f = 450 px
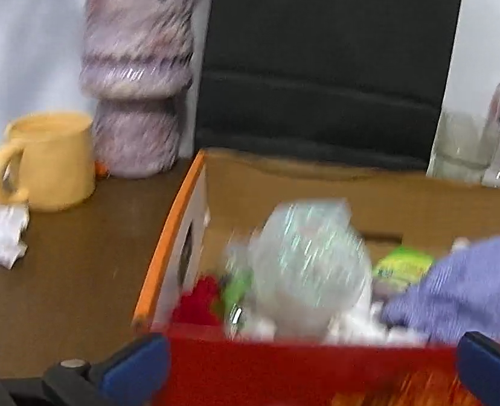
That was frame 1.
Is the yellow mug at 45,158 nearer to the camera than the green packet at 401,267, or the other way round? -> green packet
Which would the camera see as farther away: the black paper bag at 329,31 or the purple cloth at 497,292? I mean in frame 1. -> black paper bag
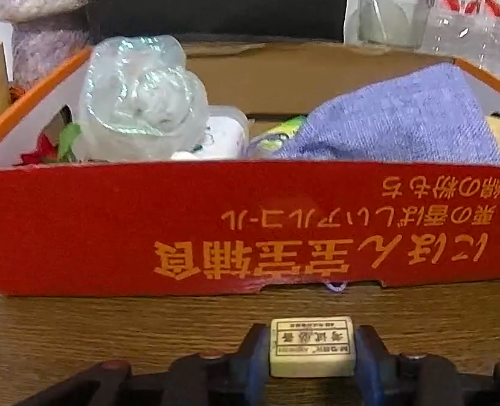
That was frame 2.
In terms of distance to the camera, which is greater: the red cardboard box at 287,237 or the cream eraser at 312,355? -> red cardboard box
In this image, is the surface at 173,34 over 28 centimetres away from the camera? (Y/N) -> Y
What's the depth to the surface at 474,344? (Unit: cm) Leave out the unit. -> 17.8
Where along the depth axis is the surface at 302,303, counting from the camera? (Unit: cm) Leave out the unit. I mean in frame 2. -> 20.5
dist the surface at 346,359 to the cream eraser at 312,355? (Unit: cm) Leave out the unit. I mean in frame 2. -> 1.1
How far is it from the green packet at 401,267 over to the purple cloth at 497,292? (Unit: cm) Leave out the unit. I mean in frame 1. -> 9.4
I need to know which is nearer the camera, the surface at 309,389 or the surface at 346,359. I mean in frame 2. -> surface at 346,359
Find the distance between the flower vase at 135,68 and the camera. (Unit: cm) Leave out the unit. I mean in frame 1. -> 45.4
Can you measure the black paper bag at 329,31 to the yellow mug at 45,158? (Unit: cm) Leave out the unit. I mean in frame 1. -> 30.7
